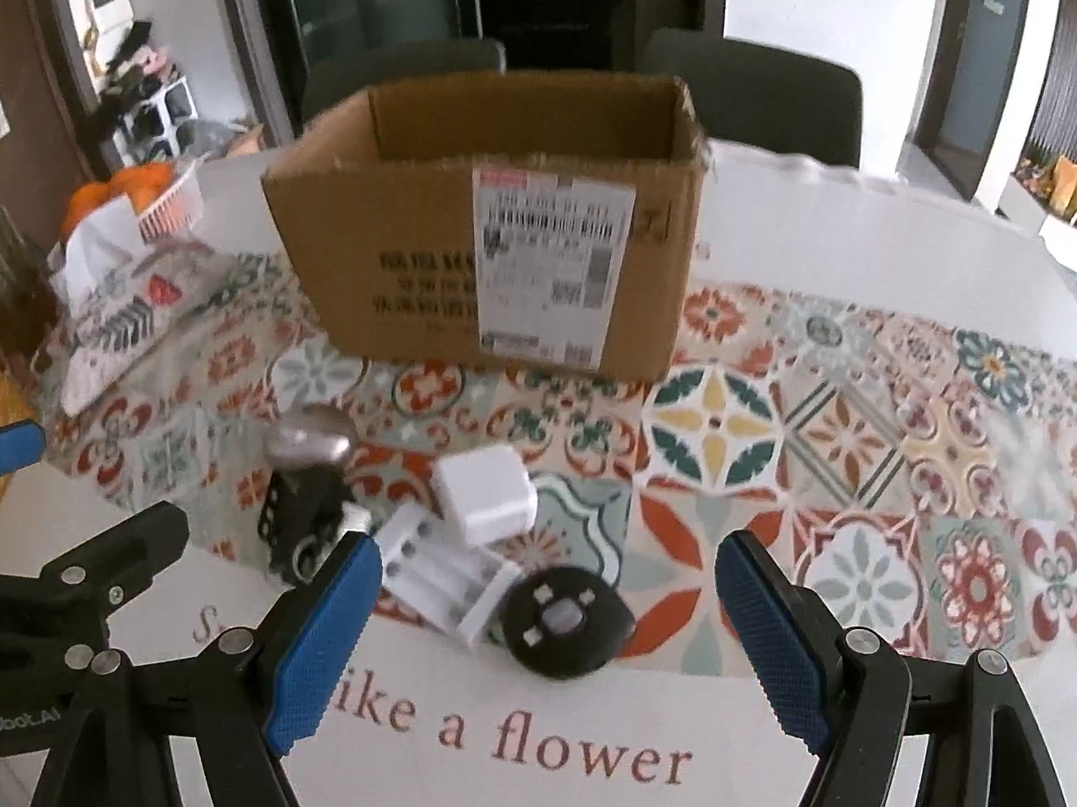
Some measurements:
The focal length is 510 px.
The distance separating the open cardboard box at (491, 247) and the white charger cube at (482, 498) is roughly 0.13 meters.
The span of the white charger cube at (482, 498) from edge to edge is 0.05 meters.
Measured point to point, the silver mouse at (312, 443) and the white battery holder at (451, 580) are 0.11 meters apart.
